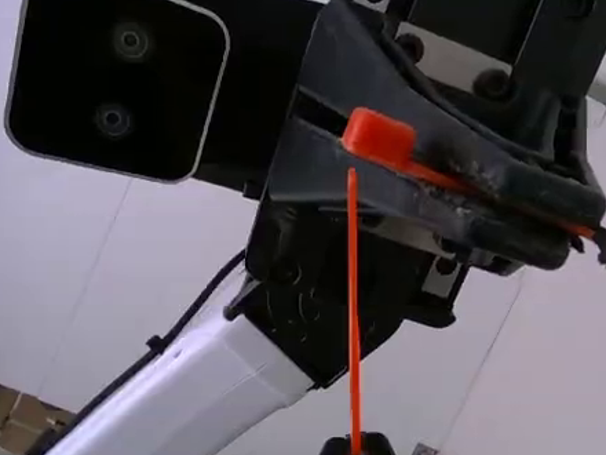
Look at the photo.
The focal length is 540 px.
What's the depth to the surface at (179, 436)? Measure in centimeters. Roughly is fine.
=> 26 centimeters
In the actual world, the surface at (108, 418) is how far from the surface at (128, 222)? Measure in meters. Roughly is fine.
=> 0.56 meters
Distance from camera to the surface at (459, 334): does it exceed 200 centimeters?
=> Nope
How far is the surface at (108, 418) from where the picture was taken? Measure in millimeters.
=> 268 millimeters
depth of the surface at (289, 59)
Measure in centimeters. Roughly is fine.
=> 15 centimeters
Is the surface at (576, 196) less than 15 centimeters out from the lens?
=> Yep
